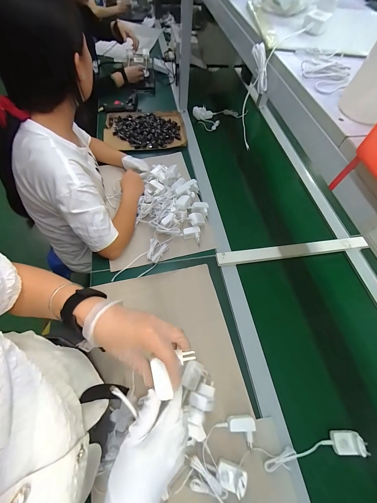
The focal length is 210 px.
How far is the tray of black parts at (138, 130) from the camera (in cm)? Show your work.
Edges: (103, 132), (182, 130)
Physical size ≈ 36.5 cm
Size in pixels = sqrt((182 - 103)^2 + (132 - 130)^2) = 79 px
Depth = focal length * physical size / size in pixels = 210 * 36.5 / 79 = 97.0 cm
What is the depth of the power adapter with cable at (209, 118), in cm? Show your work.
Edges: (192, 111), (241, 117)
Physical size ≈ 25.8 cm
Size in pixels = sqrt((241 - 192)^2 + (117 - 111)^2) = 49 px
Depth = focal length * physical size / size in pixels = 210 * 25.8 / 49 = 110.6 cm
